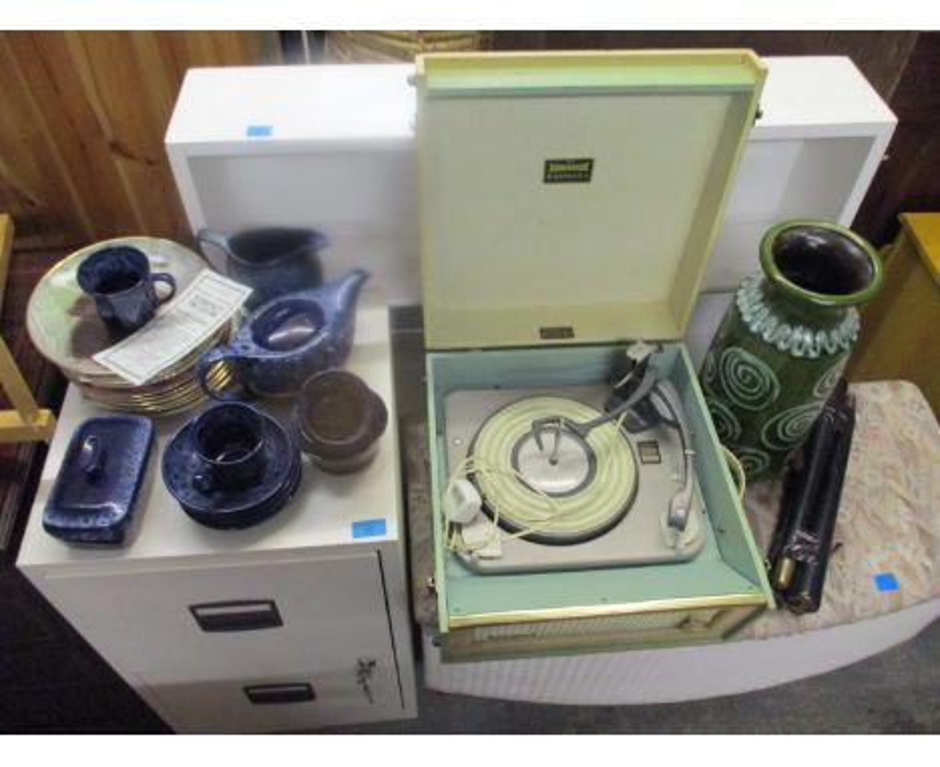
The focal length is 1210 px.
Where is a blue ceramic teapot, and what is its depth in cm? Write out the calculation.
Pixel: (288, 342)
Edges: (207, 392), (368, 276)
Apparent size = √((368 - 207)² + (392 - 276)²) = 198 px
True size ≈ 24.2 cm
Distance = focal length × true size / apparent size = 1210 × 24.2 / 198 = 147.9 cm
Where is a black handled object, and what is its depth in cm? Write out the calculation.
Pixel: (824, 525)
Edges: (802, 613), (852, 410)
Apparent size = √((852 - 802)² + (613 - 410)²) = 209 px
True size ≈ 26.3 cm
Distance = focal length × true size / apparent size = 1210 × 26.3 / 209 = 152.3 cm
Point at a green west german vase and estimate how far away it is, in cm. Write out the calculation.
Pixel: (786, 340)
Edges: (738, 458), (834, 225)
Apparent size = √((834 - 738)² + (458 - 225)²) = 252 px
True size ≈ 30.5 cm
Distance = focal length × true size / apparent size = 1210 × 30.5 / 252 = 146.4 cm
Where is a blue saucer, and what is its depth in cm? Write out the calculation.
Pixel: (233, 498)
Edges: (167, 486), (298, 474)
Apparent size = √((298 - 167)² + (486 - 474)²) = 132 px
True size ≈ 14.8 cm
Distance = focal length × true size / apparent size = 1210 × 14.8 / 132 = 135.7 cm
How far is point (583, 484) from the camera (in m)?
1.473
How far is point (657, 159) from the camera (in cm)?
141.8
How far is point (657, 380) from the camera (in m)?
1.558
